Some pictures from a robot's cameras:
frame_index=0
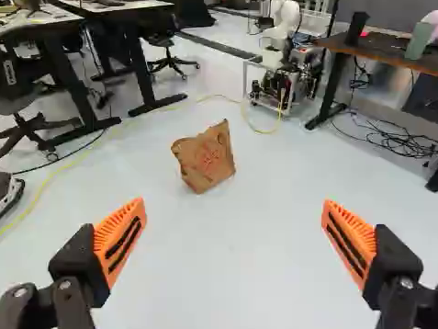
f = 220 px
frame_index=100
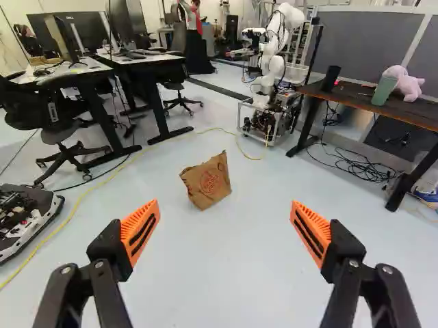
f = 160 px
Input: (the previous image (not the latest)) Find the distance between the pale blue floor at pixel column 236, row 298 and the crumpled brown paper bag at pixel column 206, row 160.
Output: ~0.69 metres
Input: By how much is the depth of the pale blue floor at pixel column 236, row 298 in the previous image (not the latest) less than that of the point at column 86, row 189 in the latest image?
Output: 0.44 metres
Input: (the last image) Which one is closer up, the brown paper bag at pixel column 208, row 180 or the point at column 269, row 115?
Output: the brown paper bag at pixel column 208, row 180
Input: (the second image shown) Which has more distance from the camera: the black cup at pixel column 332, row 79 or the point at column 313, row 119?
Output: the point at column 313, row 119
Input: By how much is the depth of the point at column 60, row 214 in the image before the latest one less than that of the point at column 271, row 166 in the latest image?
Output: 0.31 metres
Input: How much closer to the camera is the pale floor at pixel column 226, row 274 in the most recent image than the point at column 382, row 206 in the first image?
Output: 0.27 metres
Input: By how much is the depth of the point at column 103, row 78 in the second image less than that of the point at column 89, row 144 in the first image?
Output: 0.61 metres
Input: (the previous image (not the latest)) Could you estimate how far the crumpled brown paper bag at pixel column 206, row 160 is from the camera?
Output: ~1.26 metres
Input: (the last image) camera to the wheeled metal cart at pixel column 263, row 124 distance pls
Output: ~1.78 metres
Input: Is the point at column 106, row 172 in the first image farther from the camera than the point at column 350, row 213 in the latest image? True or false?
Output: true
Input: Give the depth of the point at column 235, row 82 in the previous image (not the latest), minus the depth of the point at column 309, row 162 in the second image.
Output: 0.85 metres
